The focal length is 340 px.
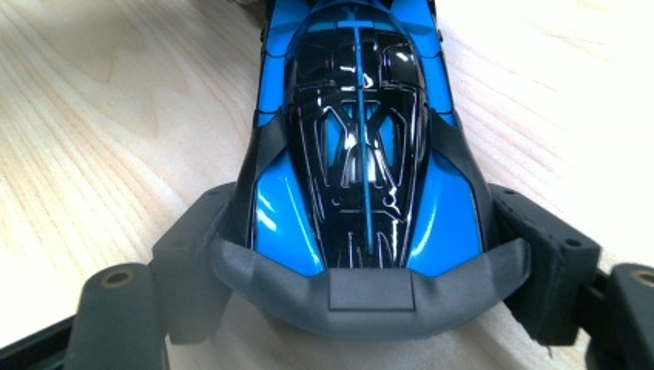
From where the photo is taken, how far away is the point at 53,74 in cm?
14.5

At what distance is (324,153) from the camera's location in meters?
0.07

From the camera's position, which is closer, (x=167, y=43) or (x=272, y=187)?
(x=272, y=187)

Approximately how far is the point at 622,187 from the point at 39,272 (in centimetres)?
19.0

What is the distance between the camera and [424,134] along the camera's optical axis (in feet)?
0.26

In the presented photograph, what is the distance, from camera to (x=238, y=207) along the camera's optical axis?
7.3cm

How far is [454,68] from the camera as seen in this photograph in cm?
14.4

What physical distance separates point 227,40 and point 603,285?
0.16 meters

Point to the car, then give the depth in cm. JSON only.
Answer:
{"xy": [358, 154], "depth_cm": 7.3}

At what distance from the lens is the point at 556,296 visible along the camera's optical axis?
0.06 meters

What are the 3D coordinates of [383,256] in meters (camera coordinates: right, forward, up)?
(0.011, 0.066, -0.014)

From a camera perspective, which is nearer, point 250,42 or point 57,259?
point 57,259

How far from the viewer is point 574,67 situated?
0.14 meters

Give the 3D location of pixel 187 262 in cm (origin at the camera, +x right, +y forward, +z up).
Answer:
(-2.6, 6.4, -1.5)

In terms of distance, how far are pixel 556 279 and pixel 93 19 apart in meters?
0.21

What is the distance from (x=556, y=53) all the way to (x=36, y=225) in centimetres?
21.4

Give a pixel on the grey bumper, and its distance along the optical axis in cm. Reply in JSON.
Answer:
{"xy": [370, 290], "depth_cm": 5.9}

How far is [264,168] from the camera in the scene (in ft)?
0.25

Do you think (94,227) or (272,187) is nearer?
(272,187)
